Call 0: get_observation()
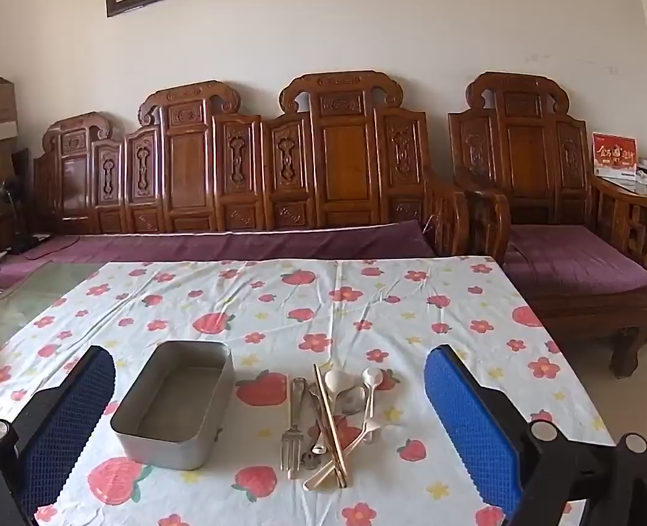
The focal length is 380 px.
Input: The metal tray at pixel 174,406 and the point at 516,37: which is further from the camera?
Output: The point at 516,37
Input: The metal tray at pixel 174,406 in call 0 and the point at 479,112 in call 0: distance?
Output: 1.54 metres
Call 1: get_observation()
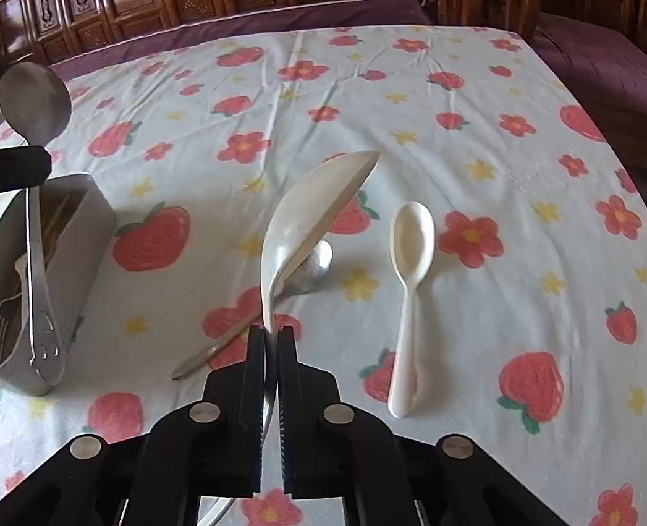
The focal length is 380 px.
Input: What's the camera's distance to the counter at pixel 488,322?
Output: 0.24 metres
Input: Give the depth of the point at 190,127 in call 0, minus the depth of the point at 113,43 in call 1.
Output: 0.42 metres
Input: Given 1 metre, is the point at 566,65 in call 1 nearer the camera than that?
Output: Yep
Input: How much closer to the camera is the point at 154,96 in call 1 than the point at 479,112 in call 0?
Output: 0.94 metres
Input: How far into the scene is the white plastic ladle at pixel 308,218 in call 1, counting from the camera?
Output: 0.12 metres
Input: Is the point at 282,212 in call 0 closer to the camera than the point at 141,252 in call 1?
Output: Nope
